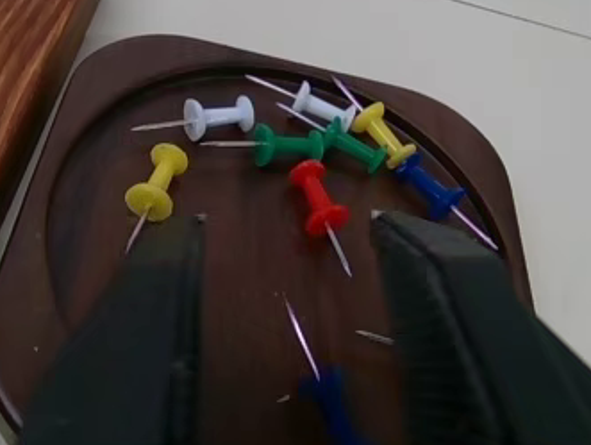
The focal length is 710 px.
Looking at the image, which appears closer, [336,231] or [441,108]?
[336,231]

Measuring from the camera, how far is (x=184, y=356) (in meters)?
0.069

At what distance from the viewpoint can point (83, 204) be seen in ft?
0.405

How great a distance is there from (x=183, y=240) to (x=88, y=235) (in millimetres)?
34

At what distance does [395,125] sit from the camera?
0.555ft

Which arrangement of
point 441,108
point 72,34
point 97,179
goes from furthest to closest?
1. point 441,108
2. point 72,34
3. point 97,179

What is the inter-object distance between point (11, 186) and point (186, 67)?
48 millimetres

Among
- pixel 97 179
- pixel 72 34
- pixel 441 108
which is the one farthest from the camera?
pixel 441 108

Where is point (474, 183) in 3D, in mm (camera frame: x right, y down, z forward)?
(39, -9, 161)

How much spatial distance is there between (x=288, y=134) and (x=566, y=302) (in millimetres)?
74

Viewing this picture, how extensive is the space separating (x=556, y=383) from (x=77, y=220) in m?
0.083

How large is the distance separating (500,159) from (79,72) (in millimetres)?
99

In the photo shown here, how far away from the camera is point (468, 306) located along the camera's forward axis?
7.4cm

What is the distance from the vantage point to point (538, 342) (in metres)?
0.070

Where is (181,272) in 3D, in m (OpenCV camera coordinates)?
(-0.014, 0.006, 0.083)

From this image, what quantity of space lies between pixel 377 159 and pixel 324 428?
0.202 feet

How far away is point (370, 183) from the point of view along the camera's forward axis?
154 mm

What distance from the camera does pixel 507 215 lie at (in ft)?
0.528

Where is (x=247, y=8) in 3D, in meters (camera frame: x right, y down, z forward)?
(-0.013, -0.059, 0.189)

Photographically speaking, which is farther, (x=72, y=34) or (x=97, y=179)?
(x=72, y=34)

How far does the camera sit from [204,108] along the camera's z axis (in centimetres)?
15.0

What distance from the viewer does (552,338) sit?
0.235ft
